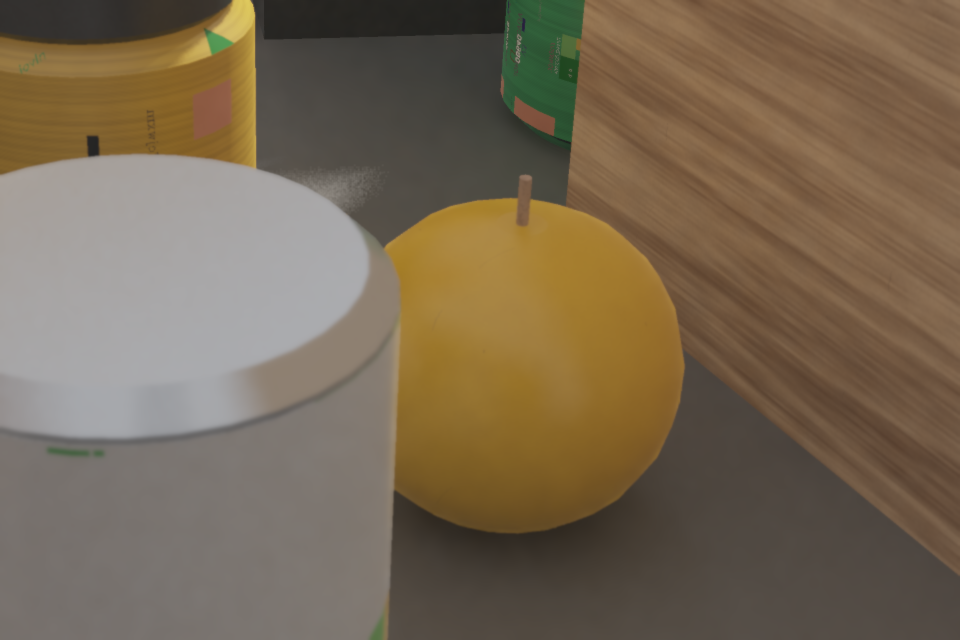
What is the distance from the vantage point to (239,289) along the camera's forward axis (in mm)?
211

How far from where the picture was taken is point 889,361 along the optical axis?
1.224 feet

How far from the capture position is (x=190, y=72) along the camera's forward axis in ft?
1.212

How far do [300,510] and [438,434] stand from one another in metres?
0.132

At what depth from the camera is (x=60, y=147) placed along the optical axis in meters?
0.366

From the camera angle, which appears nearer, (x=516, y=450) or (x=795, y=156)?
(x=516, y=450)

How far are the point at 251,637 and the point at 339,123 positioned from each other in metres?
0.348

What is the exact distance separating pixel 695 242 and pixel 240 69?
0.118 meters

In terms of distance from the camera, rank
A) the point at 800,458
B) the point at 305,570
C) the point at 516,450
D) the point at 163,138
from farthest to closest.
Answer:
the point at 800,458
the point at 163,138
the point at 516,450
the point at 305,570

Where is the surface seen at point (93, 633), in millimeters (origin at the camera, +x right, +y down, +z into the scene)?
(-45, 36, 203)

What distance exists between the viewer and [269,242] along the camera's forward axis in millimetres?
221

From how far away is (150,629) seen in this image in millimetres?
204

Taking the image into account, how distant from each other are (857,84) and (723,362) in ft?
0.290

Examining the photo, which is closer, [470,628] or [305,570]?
[305,570]

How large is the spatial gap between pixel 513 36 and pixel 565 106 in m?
0.030

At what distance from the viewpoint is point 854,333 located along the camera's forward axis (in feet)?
1.251

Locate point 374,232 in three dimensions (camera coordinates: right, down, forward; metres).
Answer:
(-0.029, -0.024, 0.484)

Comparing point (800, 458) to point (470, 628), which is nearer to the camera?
point (470, 628)

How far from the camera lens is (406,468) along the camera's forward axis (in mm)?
347

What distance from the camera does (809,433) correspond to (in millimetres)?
403

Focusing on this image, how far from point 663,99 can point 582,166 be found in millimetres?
44

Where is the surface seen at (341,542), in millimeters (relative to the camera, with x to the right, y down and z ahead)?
(-17, 27, 215)

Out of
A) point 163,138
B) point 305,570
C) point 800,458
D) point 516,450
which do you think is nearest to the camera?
point 305,570
